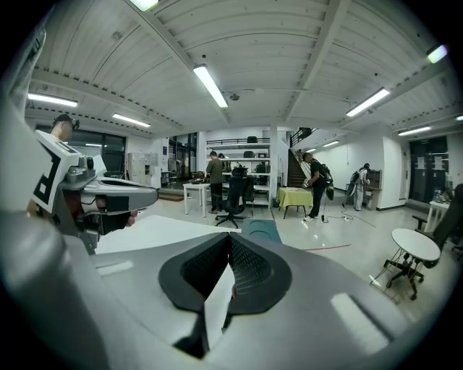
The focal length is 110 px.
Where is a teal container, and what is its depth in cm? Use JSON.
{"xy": [260, 230], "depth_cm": 41.8}
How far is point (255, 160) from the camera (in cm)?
298.1
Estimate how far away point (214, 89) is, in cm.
156.0
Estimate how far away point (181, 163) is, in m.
5.14
